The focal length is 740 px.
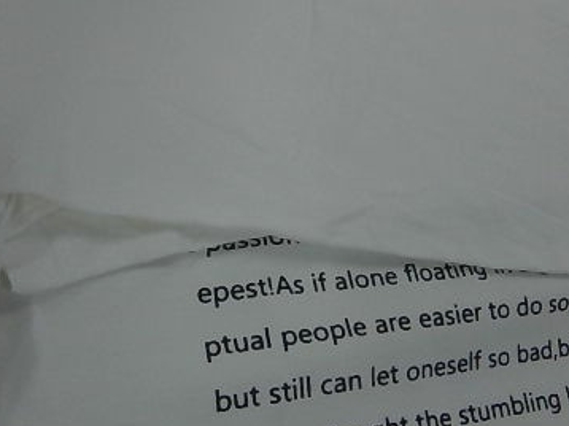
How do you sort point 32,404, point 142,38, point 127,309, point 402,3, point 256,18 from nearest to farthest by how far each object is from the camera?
point 32,404
point 127,309
point 142,38
point 256,18
point 402,3

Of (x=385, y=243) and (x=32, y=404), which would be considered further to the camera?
(x=385, y=243)

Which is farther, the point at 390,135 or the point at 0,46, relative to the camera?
the point at 390,135

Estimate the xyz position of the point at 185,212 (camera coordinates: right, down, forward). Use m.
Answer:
(-0.043, 0.000, 0.318)

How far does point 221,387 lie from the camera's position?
30.1 cm

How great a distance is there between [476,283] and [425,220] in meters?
0.039

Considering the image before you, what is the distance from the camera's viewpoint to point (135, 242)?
307 millimetres

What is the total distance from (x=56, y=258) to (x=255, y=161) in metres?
0.098

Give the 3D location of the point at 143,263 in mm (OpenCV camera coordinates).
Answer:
(-58, 21, 306)

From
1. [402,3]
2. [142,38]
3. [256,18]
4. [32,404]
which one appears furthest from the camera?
[402,3]

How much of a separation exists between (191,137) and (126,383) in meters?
0.110

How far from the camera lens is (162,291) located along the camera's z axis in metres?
0.305

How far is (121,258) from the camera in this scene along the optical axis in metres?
0.303

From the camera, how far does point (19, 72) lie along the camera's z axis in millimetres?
311

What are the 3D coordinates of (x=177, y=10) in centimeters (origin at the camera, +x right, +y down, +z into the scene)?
(-5.1, -9.6, 34.7)

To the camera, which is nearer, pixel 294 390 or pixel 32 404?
pixel 32 404

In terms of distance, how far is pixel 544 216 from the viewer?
384 millimetres

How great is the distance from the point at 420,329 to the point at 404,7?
0.171 metres

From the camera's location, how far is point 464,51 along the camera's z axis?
398mm

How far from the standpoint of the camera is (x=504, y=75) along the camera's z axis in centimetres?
40.3

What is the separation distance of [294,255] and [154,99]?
0.094 m

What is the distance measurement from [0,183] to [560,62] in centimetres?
30.5

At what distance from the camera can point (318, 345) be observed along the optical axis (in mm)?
319
